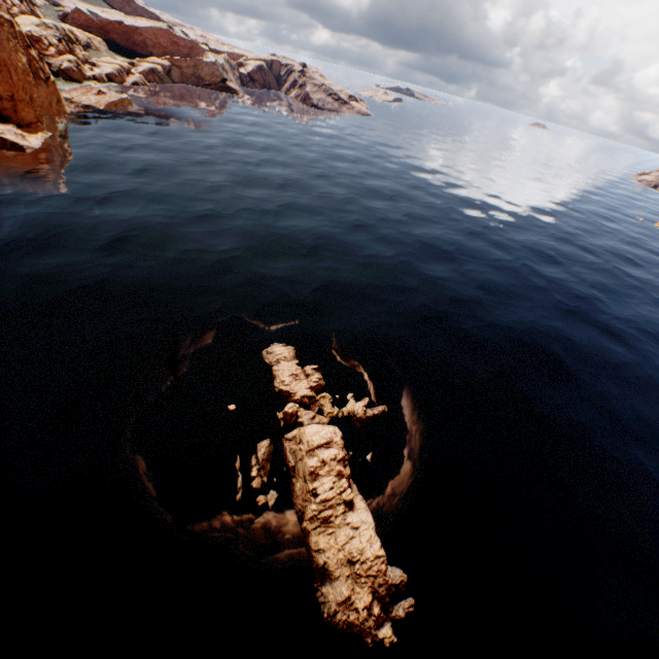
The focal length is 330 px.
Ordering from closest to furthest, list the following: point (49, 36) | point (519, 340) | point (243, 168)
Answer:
point (519, 340)
point (243, 168)
point (49, 36)

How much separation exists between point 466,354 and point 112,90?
329 feet

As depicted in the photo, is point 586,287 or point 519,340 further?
point 586,287

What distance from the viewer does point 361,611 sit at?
13961mm

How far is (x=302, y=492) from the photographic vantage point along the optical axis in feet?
54.5

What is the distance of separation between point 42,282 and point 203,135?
5233cm

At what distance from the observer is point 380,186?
62094 mm

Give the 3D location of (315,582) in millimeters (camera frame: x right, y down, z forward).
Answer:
(-625, 11370, 14820)

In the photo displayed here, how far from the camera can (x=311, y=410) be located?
21.6 meters

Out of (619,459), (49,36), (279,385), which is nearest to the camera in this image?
(279,385)

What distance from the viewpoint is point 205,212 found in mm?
40156

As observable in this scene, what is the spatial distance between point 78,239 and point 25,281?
7.32 meters

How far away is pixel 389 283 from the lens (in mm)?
36062

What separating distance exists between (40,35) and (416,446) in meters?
112

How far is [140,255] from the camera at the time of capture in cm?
3095

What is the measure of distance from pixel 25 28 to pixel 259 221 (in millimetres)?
84197

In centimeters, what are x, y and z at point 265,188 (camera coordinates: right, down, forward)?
(-976, -2131, 4997)

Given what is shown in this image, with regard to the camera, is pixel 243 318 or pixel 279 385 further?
pixel 243 318

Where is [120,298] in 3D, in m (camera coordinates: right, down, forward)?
(-16.57, -2.50, 26.19)

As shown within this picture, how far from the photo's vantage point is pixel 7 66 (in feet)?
148

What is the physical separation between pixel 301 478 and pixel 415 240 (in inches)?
1497

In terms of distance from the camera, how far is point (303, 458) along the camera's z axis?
17.4 meters

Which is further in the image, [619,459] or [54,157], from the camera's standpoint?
[54,157]
